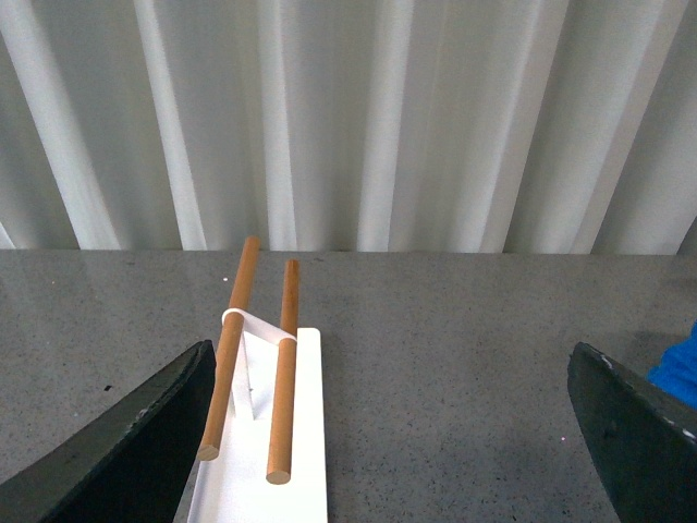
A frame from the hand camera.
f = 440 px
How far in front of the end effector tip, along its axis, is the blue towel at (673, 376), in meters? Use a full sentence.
Ignoring sideways offset, the blue towel at (673, 376) is ahead of the fingertips along the gripper's axis by 0.190 m.
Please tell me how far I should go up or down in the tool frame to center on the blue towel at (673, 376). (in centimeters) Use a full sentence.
The up/down offset of the blue towel at (673, 376) from the tool axis, in the tool frame, is 19.1 cm down.
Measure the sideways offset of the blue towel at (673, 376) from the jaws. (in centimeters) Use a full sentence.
Compared with the fingertips, the blue towel at (673, 376) sits off to the side by 26.5 cm to the right.
